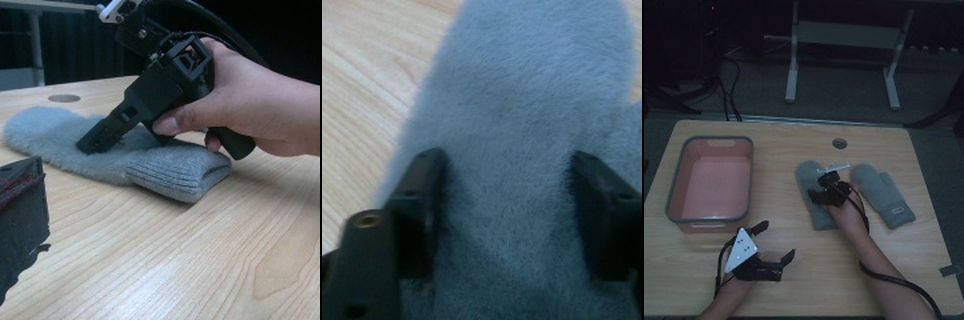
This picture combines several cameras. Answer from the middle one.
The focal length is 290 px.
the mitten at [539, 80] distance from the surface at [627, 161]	39mm
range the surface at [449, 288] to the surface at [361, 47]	125mm
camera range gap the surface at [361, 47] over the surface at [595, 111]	49mm
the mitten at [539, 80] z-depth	95mm
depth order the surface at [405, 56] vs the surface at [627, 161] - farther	the surface at [405, 56]
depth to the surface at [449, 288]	83mm
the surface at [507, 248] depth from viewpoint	87mm
